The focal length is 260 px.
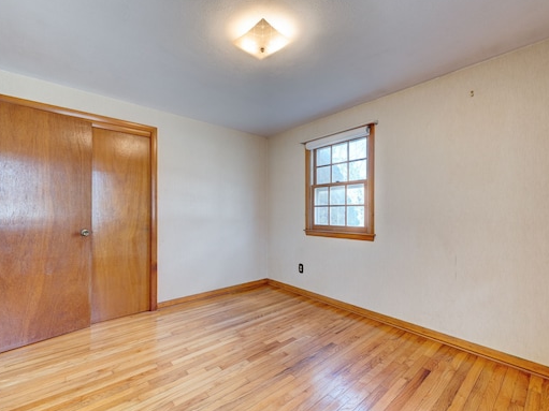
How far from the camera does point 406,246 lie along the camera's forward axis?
8.54 feet

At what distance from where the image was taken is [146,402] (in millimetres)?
1472

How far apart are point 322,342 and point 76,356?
199 cm

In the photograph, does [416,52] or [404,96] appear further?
[404,96]

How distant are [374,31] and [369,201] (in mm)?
1596

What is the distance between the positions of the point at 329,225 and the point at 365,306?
1.01 meters

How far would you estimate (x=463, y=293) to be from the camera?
2260 mm

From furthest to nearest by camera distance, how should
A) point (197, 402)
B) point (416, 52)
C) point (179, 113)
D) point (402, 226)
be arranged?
point (179, 113) > point (402, 226) > point (416, 52) > point (197, 402)

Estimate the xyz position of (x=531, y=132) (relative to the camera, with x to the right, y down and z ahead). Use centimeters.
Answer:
(182, -51, 201)

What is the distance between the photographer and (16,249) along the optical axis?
6.57 ft

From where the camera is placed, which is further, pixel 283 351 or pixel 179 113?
pixel 179 113

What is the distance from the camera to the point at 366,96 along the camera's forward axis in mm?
2775

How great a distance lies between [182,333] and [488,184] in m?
2.89

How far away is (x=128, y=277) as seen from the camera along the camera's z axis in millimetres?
2750

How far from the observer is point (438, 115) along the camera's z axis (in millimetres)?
2446

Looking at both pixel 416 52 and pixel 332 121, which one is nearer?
pixel 416 52

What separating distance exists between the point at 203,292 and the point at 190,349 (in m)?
1.29

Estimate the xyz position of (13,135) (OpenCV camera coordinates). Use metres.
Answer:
(-2.13, -0.56, 2.03)

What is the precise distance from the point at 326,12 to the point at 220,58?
0.82 metres

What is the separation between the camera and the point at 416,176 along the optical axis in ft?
8.43

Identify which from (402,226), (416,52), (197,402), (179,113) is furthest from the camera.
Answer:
(179,113)

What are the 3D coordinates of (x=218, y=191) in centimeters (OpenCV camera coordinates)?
(-78, -18, 358)

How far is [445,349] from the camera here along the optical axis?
2.24 metres
